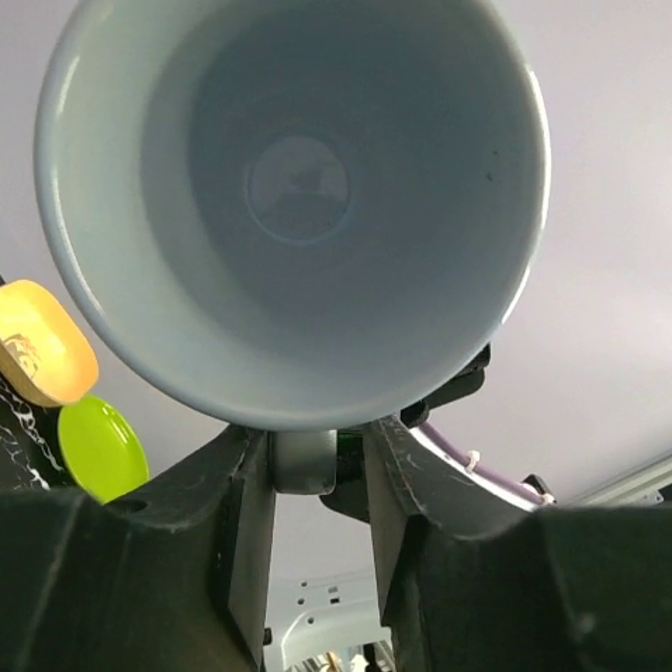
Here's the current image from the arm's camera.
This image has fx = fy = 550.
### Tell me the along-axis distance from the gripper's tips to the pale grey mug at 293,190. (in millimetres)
36 millimetres

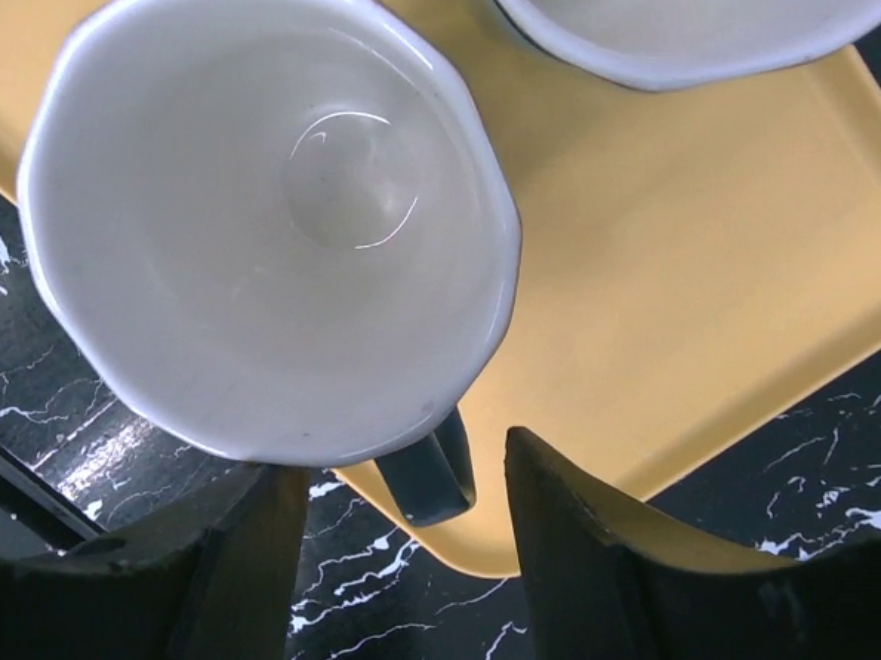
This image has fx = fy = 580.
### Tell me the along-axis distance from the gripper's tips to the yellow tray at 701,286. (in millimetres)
72 millimetres

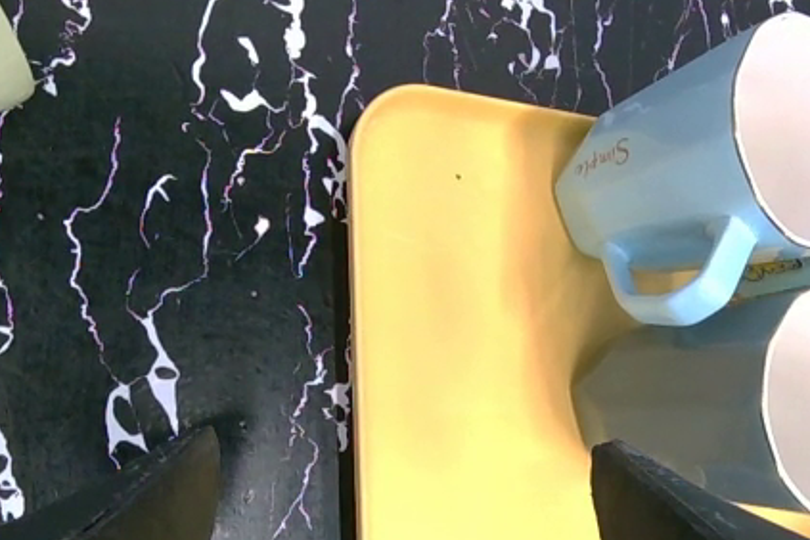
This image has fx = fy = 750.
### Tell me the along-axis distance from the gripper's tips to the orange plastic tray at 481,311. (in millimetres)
142 millimetres

